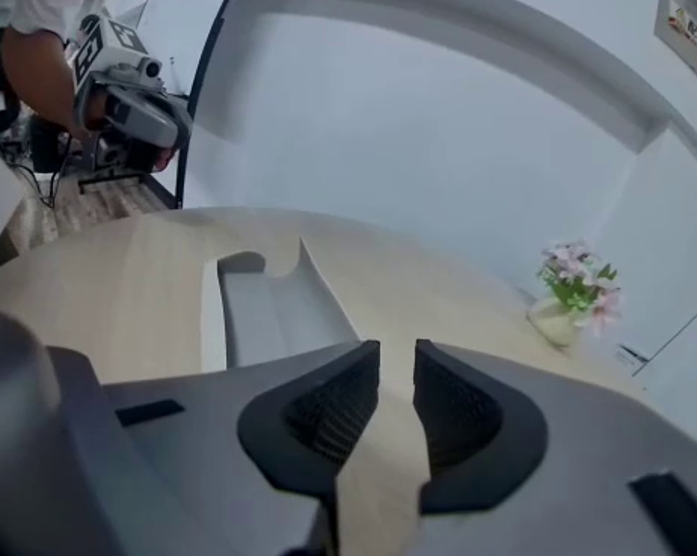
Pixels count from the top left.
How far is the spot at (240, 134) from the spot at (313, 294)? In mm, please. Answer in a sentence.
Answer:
distance from the spot at (240, 134) to the spot at (313, 294) is roughly 1106 millimetres
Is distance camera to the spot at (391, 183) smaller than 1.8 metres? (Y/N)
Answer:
Y
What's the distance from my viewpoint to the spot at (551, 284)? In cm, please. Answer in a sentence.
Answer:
The depth of the spot at (551, 284) is 34.8 centimetres.
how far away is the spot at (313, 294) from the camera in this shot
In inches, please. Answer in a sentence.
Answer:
The spot at (313, 294) appears at a camera distance of 9.9 inches.
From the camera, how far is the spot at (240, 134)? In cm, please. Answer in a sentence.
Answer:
The z-distance from the camera to the spot at (240, 134) is 95.6 centimetres.
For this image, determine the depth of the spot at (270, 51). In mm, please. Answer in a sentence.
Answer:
The spot at (270, 51) is at a depth of 717 millimetres.
